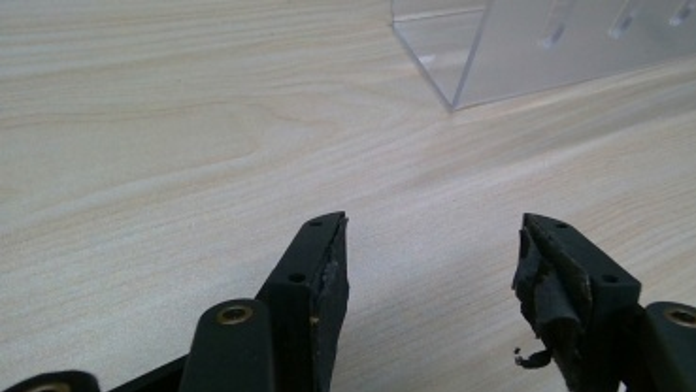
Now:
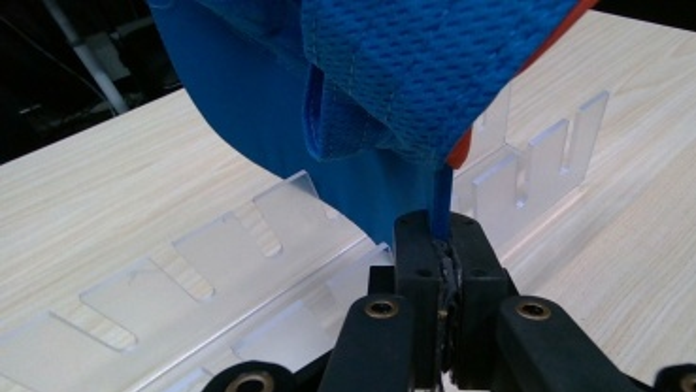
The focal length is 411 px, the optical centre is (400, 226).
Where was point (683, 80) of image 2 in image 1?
out of view
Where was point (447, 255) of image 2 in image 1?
on the gripper
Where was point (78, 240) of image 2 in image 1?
out of view
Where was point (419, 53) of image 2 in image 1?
moved
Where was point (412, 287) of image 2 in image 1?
on the gripper
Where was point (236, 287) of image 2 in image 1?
out of view
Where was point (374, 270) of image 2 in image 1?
on the gripper
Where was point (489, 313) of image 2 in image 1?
on the gripper
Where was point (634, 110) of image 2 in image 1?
out of view
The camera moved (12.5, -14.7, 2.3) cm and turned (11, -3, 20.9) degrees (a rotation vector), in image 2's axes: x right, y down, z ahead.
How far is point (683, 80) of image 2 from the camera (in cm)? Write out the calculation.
In image 1: out of view, so can't triangulate
Depth by eye ≈ 34.6 cm
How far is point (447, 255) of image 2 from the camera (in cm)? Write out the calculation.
In image 1: it moves with the camera, so can't triangulate
Depth by eye ≈ 9.5 cm
